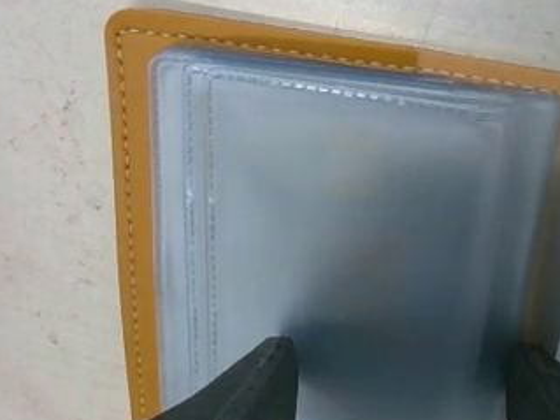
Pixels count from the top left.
**Question:** Tell me how far it is between pixel (260, 248) and pixel (143, 130). (Unit: millimetres)
**Answer:** ~35 mm

**Question:** In this photo, does pixel (271, 99) lie less than 240 mm from the point the shot was taken from? (Y/N)
**Answer:** Y

**Question:** What is the depth value of pixel (260, 248) in millimetres?
**Answer:** ~148 mm

**Question:** Could you estimate how far pixel (469, 23) is from the camera in millimetres?
**Answer:** ~130 mm

**Question:** what is distance of pixel (460, 366) to the camera
(Unit: millimetres)
**Answer:** ~140 mm

**Question:** Which is further off, pixel (392, 252) or pixel (143, 130)?
**Answer:** pixel (143, 130)

**Question:** please estimate depth for pixel (16, 271)
(Unit: millimetres)
**Answer:** ~188 mm

